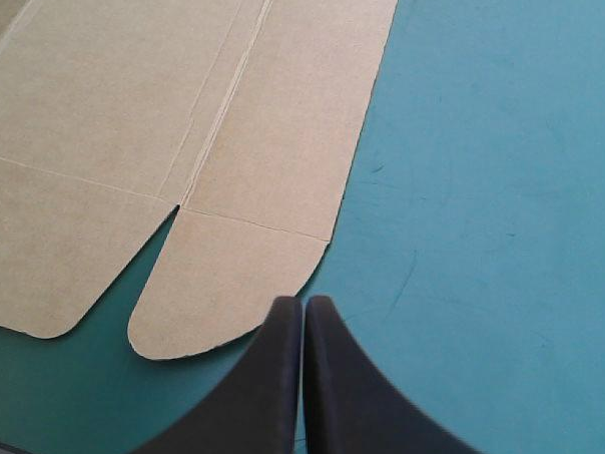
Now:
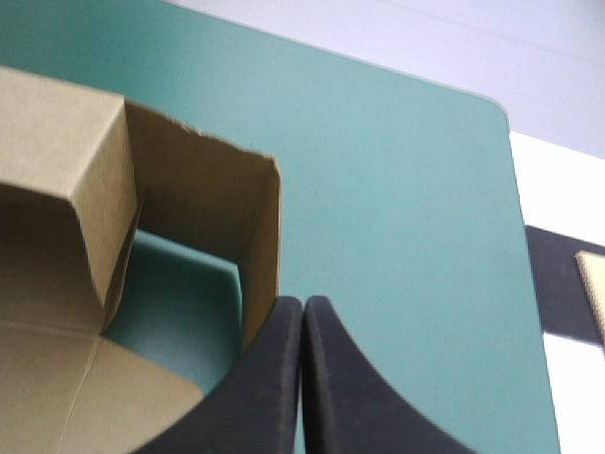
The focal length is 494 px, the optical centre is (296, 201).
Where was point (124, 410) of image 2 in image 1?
[263, 132]
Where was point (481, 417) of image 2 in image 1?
out of view
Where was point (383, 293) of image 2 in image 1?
[590, 18]
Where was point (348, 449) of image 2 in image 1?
on the gripper
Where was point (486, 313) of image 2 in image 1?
out of view
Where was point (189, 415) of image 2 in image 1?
on the gripper
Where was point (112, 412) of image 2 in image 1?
[250, 133]
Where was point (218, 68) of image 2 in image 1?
out of view
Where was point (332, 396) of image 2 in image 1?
on the gripper
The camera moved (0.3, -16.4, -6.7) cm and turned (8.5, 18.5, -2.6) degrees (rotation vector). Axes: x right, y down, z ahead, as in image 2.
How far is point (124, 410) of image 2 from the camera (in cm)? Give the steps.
In image 1: (263, 132)
Lens distortion: small
Corrected for the turn = (263, 132) rotated by (-8.5, -18.5, 2.6) degrees = (96, 199)
Shift in y = 199 - 410 = -211 px
Pixels from centre = 199 - 201 = -2 px
Depth = (focal length * move down - pixels from centre * move ahead) / shift = (494 * (-16.4) - (-2) * (-6.7)) / (-211) = (-8101.6 - 13.4) / (-211) = -8115 / (-211) = 38.5 cm
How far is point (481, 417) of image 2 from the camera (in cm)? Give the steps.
In image 1: out of view, so can't triangulate
Depth: about 46.1 cm
